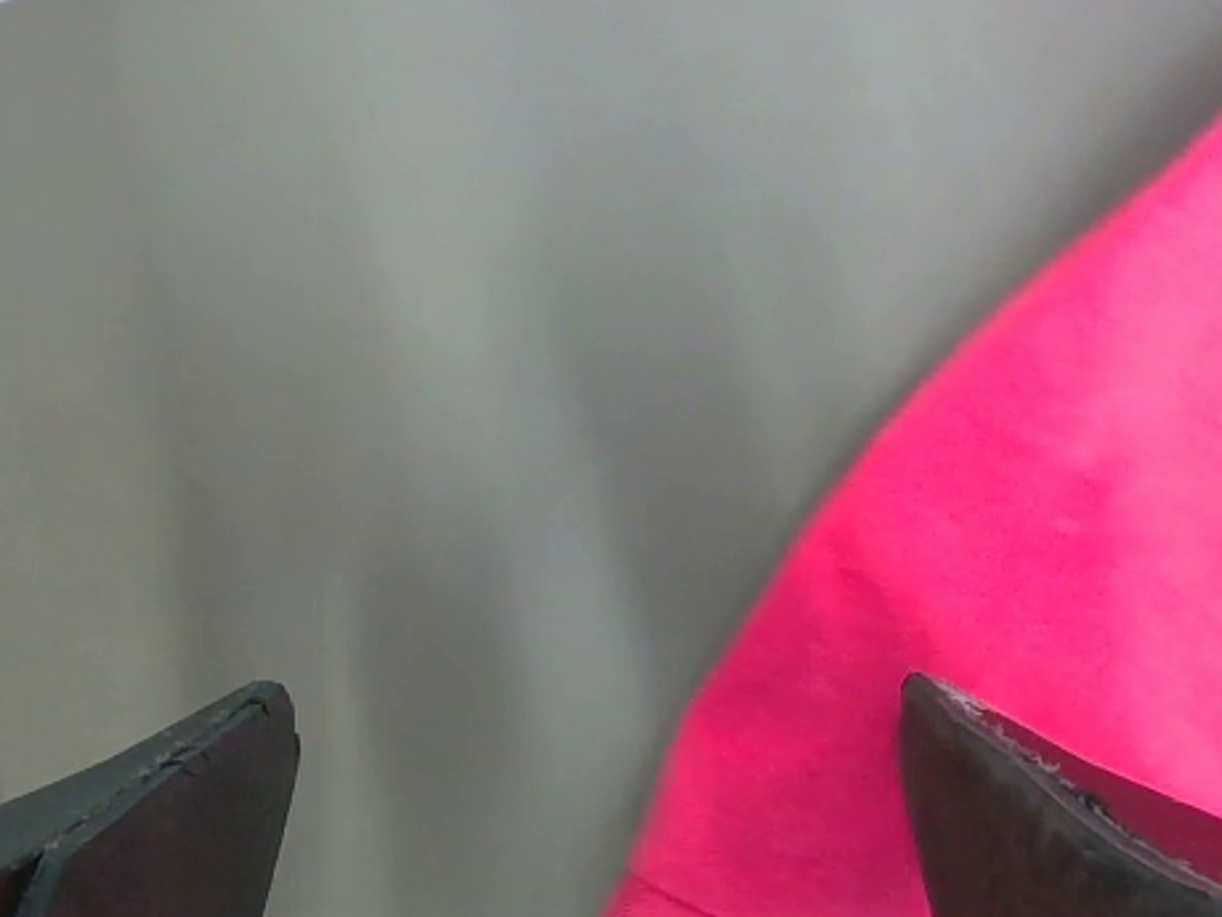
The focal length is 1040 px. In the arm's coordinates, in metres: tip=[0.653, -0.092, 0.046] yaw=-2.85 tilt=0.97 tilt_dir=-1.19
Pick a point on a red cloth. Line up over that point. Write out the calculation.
Red cloth: pixel (1135, 524)
Where the gripper would land: (599, 705)
Gap right in the image ≈ 0.076 m
Gap up in the image ≈ 0.024 m
Image right, in the arm's axes = (cos(yaw), sin(yaw)) = (cos(-2.85), sin(-2.85)) = (-0.958, -0.287)
Image up, in the arm's axes = (-sin(yaw), cos(yaw)) = (0.287, -0.958)
Move = gap right × image right + gap up × image up = 0.076 × (-0.958, -0.287) + 0.024 × (0.287, -0.958) = (-0.066, -0.045) m
Goal = tip + move = (0.653, -0.092) + (-0.066, -0.045) = (0.587, -0.137) m
Distance to move = √((-0.066)² + (-0.045)²) = 0.080 m
Already lined up (within 0.02 m)? 0.080 ≥ 0.02, so no
